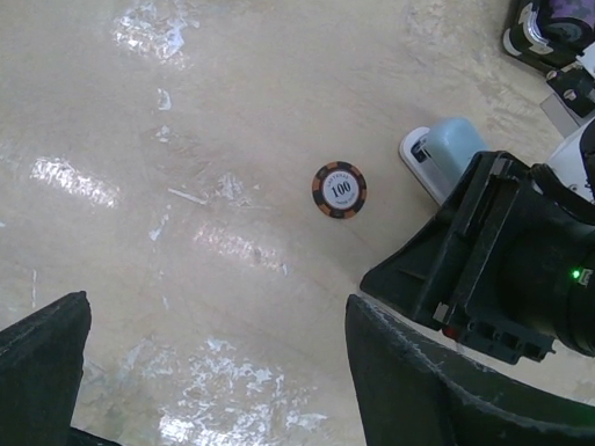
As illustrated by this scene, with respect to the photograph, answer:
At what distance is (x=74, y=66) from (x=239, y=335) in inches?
8.01

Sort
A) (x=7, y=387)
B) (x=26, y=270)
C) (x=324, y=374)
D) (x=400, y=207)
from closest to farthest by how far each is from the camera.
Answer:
1. (x=7, y=387)
2. (x=26, y=270)
3. (x=324, y=374)
4. (x=400, y=207)

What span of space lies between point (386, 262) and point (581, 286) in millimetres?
123

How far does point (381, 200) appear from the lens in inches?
14.35

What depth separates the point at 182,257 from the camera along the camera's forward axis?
1.042ft

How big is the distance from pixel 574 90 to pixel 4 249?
0.33 metres

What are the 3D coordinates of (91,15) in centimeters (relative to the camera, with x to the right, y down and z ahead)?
(-13.3, -13.4, 30.7)

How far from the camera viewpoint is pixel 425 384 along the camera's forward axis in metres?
0.09

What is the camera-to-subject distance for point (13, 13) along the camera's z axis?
292 millimetres

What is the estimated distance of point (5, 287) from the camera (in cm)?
28.3

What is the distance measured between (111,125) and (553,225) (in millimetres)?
255

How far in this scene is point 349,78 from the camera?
0.36m

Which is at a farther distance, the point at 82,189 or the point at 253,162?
the point at 253,162

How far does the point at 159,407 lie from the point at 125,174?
15.0 cm

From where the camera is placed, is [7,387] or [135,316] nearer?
[7,387]

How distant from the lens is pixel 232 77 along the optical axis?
335mm

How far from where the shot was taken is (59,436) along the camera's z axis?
0.380 feet

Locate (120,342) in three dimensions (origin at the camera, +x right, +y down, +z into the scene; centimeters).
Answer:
(-11.2, 7.5, 30.2)

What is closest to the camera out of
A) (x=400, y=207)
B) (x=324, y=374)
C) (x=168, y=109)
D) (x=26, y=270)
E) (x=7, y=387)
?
(x=7, y=387)

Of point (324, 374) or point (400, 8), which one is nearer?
point (324, 374)

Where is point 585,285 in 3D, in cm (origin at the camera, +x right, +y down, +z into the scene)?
(11.8, 2.6, 21.9)

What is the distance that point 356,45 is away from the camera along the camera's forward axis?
1.199 feet

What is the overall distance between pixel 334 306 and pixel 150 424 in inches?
5.66
